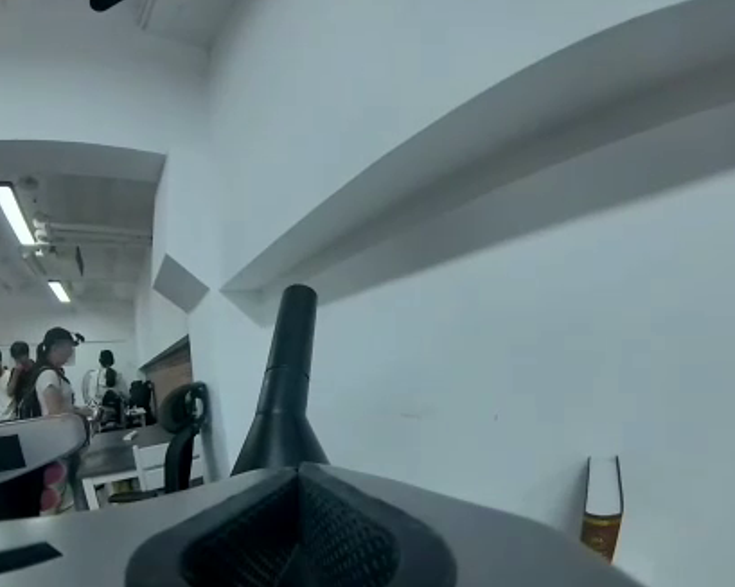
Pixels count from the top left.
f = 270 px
Find the depth of the surface at (117, 297).
Approximately 409.1 cm.
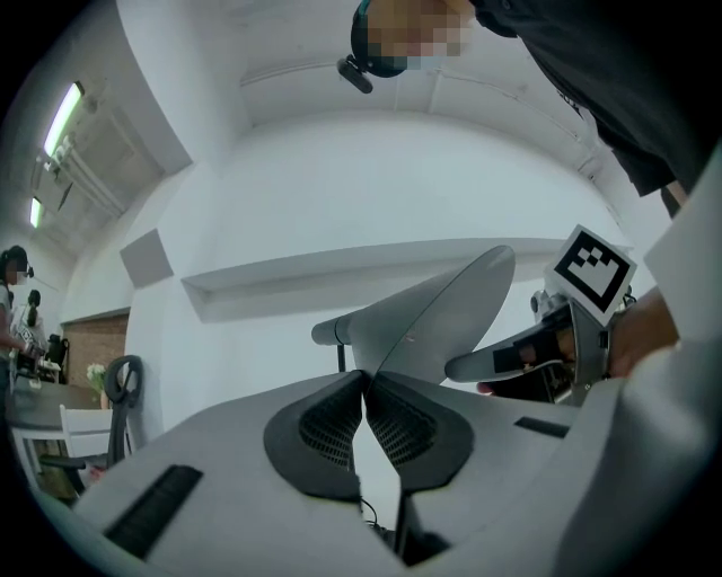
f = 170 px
Find the depth of the surface at (211, 330).
Approximately 56.2 cm.
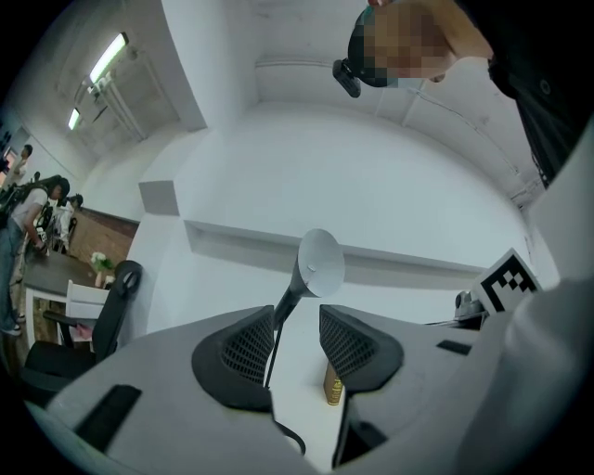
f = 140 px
Find the depth of the surface at (264, 113).
Approximately 112.8 cm.
